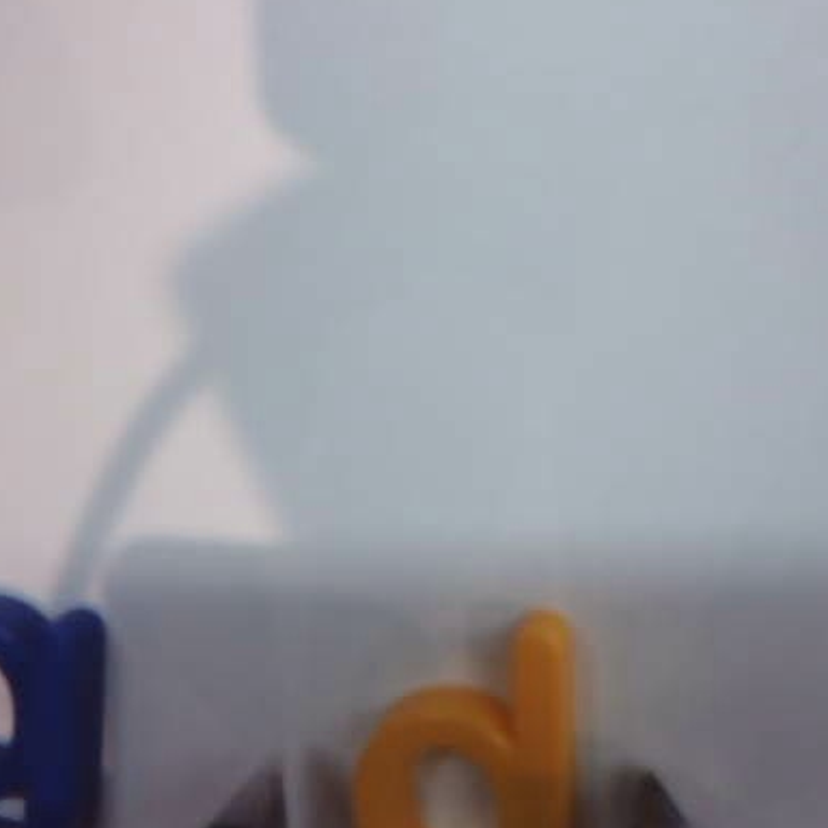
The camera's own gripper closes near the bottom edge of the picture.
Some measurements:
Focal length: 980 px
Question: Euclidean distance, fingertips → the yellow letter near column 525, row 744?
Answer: 1.0 centimetres

